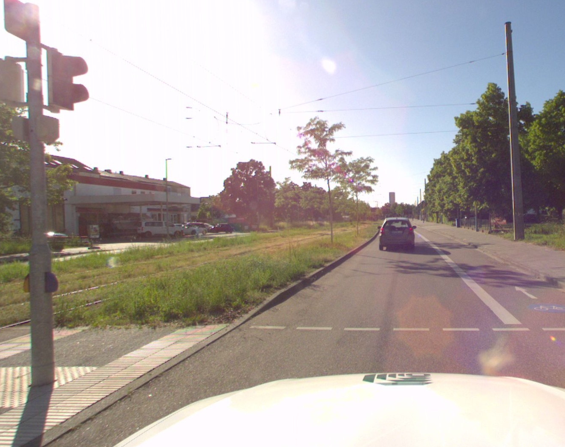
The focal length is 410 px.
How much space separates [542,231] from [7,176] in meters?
37.4

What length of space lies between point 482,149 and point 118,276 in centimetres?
2543

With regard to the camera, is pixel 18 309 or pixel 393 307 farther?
pixel 18 309

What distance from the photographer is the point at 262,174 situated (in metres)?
77.3

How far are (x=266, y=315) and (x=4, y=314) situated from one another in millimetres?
4623

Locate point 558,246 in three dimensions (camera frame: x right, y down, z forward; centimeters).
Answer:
(1100, 94, 1448)

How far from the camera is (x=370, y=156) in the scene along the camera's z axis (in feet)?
94.3

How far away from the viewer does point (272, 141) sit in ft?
77.7

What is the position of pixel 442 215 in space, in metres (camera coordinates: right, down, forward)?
(25.64, -1.18, 62.58)

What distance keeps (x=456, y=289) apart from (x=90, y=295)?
306 inches

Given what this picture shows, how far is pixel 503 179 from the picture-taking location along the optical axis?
85.9ft

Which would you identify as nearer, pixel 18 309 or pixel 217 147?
pixel 18 309

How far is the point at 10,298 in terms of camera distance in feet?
33.4

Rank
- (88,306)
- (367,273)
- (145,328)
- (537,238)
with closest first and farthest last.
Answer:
(145,328)
(88,306)
(367,273)
(537,238)

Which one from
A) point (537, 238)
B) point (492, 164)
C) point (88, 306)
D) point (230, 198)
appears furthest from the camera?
point (230, 198)

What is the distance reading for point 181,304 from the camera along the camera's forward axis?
24.6 ft

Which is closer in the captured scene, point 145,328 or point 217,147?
point 145,328

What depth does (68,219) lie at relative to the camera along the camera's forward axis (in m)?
56.2

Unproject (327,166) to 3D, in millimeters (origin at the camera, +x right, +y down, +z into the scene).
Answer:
(2087, -2468, 18226)

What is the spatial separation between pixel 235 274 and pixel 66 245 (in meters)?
32.7

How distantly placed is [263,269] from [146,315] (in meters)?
3.31

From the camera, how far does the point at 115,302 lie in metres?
8.39

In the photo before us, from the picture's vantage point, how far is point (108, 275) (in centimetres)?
1383
